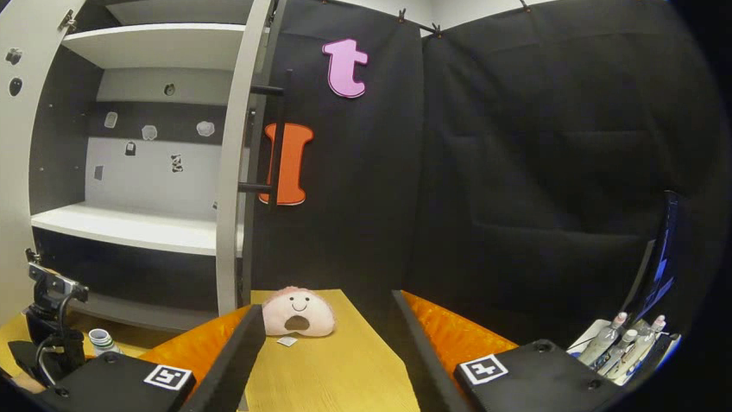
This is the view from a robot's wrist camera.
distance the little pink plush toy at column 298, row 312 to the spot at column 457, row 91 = 1095 millimetres
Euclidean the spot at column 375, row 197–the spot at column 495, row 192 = 471 millimetres
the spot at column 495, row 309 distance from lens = 927 millimetres
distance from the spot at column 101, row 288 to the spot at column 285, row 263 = 668 millimetres
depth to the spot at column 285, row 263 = 992 millimetres
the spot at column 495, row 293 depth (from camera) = 938 millimetres
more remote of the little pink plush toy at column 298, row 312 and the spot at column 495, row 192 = The spot at column 495, row 192
